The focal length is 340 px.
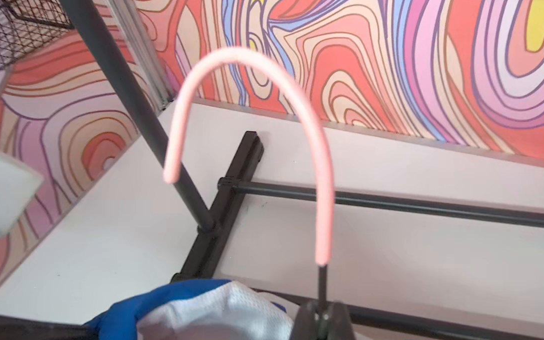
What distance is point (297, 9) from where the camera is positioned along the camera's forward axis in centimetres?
56.9

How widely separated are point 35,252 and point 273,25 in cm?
52.5

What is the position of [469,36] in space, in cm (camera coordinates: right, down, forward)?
(30.7, -19.3, 46.4)

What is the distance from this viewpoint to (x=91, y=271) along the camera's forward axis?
0.580 meters

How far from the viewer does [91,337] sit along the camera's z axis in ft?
0.737

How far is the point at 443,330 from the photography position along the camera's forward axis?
38.5 cm

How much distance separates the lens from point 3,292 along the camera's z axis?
58.7 cm

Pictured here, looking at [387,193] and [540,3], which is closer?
[540,3]

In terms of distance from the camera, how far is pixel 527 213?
0.438 m

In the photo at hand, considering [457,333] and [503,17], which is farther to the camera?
[503,17]

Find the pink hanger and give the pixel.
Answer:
(256, 65)

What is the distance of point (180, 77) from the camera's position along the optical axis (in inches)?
32.47

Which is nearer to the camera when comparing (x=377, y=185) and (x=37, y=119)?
(x=377, y=185)

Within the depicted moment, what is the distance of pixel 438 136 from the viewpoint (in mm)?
610

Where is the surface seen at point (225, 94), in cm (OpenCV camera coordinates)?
(-10.2, -16.7, 79.5)

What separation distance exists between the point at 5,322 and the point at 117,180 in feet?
1.731

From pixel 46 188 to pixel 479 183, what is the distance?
0.767 m

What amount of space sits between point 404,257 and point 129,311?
37.0 centimetres
